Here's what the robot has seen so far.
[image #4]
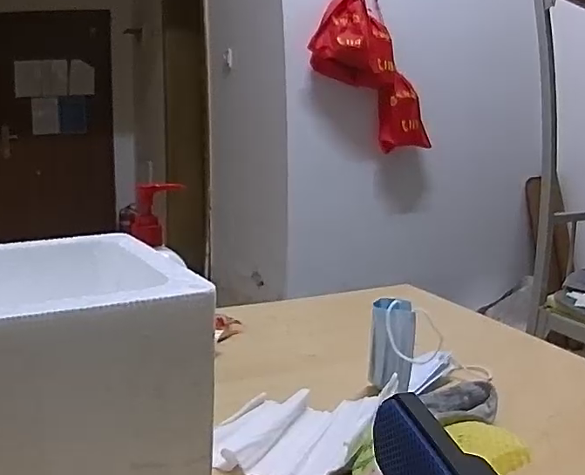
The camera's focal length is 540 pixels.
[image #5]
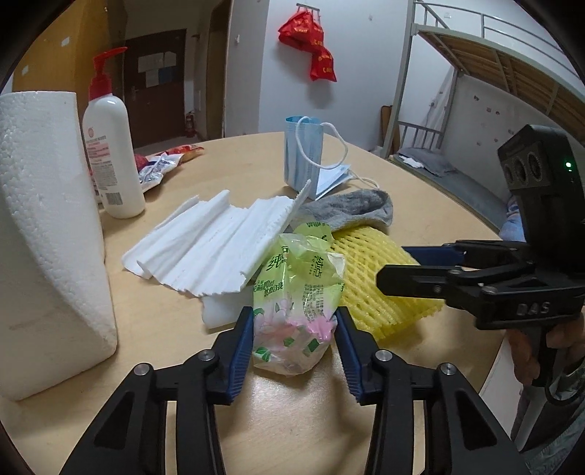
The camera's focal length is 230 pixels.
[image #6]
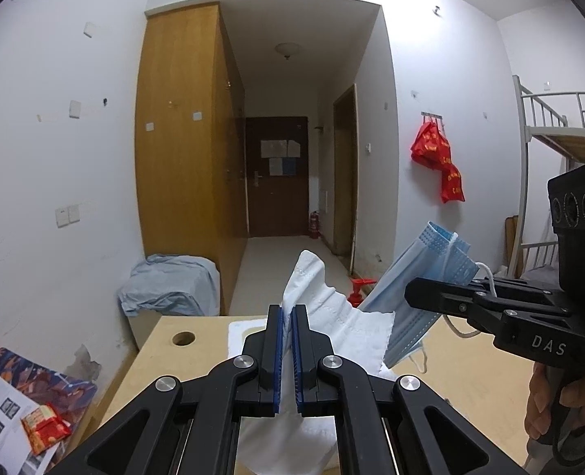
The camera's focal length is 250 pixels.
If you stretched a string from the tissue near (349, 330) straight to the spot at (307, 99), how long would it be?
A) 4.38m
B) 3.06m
A
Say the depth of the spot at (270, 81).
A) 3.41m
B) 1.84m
A
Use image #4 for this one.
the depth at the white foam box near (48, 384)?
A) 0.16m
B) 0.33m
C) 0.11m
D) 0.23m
D
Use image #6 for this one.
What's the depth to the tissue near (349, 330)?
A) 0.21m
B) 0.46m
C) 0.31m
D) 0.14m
D
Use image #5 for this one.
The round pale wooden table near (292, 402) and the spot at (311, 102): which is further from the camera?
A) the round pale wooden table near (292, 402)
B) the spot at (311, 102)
B
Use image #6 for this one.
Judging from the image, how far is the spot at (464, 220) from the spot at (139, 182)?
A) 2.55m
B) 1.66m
A
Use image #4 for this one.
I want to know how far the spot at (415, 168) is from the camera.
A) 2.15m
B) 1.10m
A
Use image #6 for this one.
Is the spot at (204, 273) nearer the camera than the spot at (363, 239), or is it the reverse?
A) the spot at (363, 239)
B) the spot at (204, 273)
B
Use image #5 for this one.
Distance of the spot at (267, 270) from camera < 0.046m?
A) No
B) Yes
A
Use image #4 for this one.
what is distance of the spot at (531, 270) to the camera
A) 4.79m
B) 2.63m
B
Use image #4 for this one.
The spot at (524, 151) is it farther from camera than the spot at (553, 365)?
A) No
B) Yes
B
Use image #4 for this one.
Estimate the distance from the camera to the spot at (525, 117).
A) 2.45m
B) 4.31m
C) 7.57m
A
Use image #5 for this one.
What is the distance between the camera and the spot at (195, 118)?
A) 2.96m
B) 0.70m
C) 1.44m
A
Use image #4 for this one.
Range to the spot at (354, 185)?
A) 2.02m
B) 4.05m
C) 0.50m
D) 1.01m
A
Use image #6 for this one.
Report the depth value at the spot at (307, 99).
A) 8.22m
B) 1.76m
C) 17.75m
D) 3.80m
D
